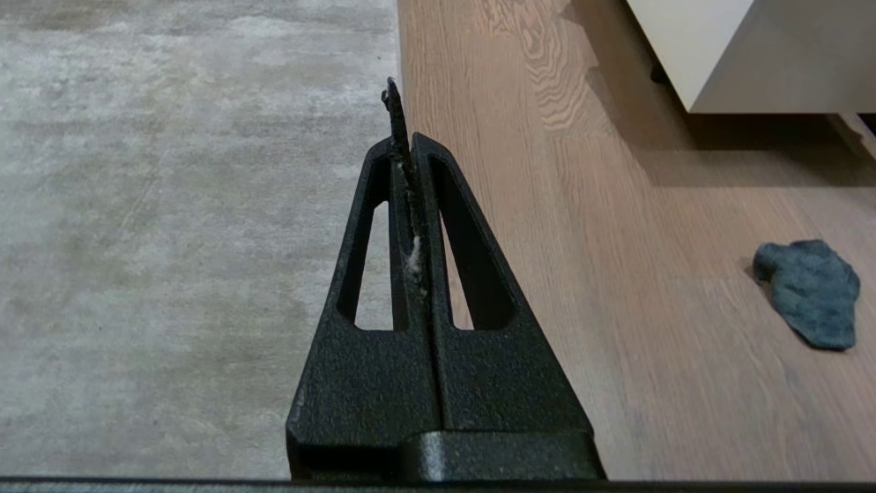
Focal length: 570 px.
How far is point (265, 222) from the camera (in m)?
0.932
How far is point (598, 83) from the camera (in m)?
1.165
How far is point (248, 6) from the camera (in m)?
1.328
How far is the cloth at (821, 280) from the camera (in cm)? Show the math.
Actual size ≈ 11.9 cm
Endpoints: (784, 318), (843, 259)
Apparent size = √((843 − 784)² + (318 − 259)²) = 83 px
Depth = focal length × actual size / apparent size = 570 × 11.9 / 83 = 81.7 cm
